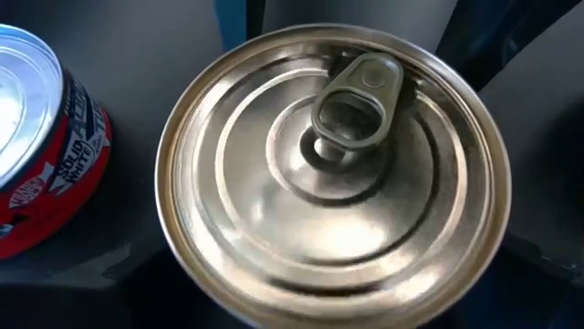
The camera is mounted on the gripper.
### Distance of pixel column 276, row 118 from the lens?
Its depth is about 0.087 meters.

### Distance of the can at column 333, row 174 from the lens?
Its depth is about 0.081 meters.

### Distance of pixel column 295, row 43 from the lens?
Its depth is about 0.094 meters.

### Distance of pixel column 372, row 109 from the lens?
Its depth is about 0.085 meters.

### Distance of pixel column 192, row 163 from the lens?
Its depth is about 0.081 meters.

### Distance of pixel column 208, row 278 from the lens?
Its depth is about 0.070 meters.

